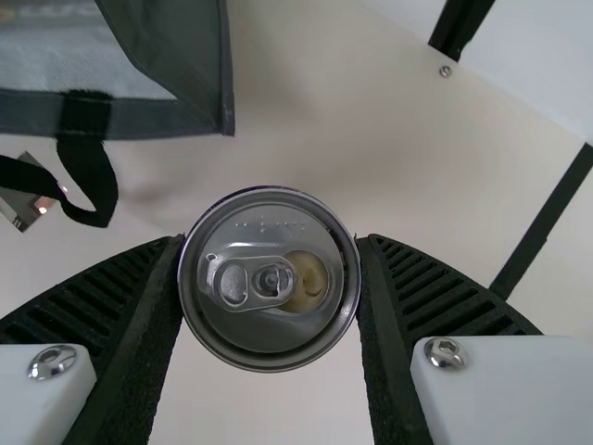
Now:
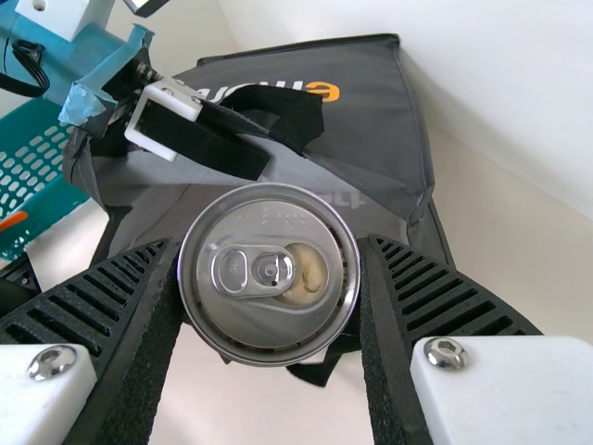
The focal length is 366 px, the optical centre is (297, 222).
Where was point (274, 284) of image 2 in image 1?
moved
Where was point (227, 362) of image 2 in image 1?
[21, 228]
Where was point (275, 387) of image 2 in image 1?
[82, 245]
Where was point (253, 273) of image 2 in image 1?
moved
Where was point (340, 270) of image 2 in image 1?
moved
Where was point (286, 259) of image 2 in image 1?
moved
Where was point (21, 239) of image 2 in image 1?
out of view
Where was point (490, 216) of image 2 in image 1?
[315, 35]
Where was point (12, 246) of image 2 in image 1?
out of view
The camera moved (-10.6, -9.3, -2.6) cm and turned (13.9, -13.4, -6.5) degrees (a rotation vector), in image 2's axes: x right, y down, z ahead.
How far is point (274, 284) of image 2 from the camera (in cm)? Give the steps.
In image 1: it moved, so can't triangulate
Depth ≈ 10.5 cm
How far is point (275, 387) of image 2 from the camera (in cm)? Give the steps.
In image 1: (82, 245)
Lens distortion: small
With the camera's turn undone = (82, 245) rotated by (-13.9, 13.4, 6.5) degrees = (174, 312)
Disparity in x = 174 − 275 = -101 px
Pixels from centre = 174 − 297 = -123 px
Depth = (focal length × move right − pixels from centre × move ahead) ÷ disparity = (366 × (-10.6) − (-123) × (-2.6)) ÷ (-101) = (-3879.6 − 319.8) ÷ (-101) = -4199.4 ÷ (-101) = 41.6 cm
